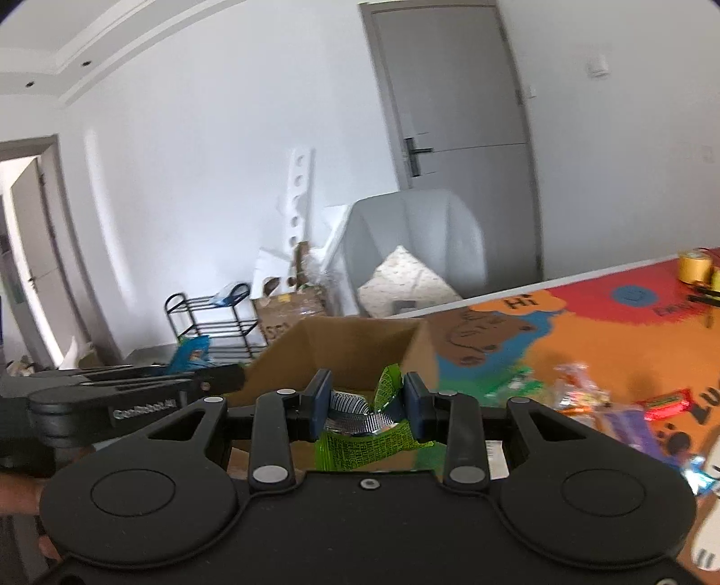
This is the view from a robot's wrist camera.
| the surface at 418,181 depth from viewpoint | 185 cm |
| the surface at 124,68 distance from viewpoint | 148 cm |
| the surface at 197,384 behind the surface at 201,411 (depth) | 7 cm |
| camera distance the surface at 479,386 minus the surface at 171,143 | -136 cm |
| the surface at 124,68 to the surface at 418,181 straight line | 228 cm |
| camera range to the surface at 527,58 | 138 cm |
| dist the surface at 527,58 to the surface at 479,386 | 193 cm |
